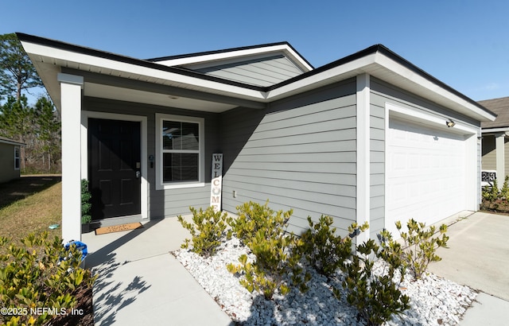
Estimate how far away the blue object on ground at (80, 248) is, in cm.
268.8
